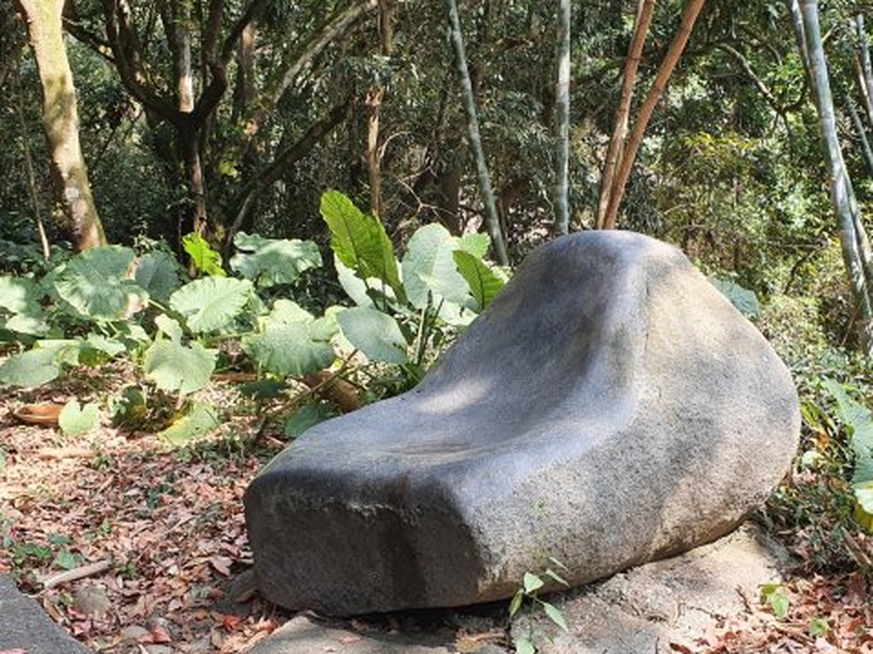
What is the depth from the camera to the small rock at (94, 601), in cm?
345.3
